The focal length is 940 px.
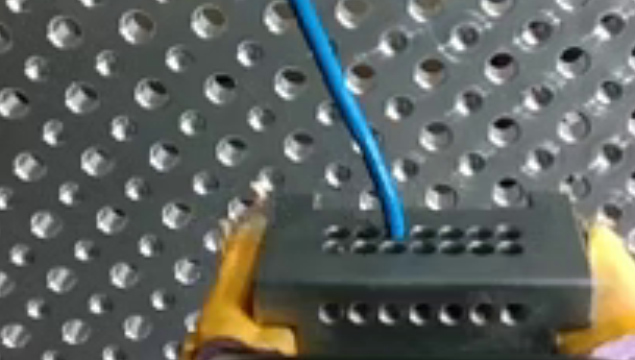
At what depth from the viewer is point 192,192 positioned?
288mm

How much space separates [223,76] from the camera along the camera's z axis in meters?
0.28

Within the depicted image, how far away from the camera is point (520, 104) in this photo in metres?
0.27

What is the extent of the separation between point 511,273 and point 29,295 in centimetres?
22.9

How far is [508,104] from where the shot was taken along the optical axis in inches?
10.45

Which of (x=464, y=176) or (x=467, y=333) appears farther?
(x=464, y=176)

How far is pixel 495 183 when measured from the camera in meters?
0.28

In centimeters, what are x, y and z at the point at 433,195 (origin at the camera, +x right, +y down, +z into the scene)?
(3.5, 0.5, 28.4)

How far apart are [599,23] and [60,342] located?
0.649ft

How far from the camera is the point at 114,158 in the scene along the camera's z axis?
0.28 meters

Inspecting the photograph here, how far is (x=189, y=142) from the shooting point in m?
0.28

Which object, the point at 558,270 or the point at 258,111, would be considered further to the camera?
the point at 258,111

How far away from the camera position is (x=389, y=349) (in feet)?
0.39

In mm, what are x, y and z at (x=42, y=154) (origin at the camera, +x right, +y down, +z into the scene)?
(-80, -8, 287)

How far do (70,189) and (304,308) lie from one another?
19.4cm

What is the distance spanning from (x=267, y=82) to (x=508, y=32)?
70mm

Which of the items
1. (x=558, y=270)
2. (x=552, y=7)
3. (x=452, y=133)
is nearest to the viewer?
(x=558, y=270)

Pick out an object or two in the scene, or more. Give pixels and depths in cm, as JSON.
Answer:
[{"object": "single dark connector", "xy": [423, 261], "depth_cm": 11.7}]
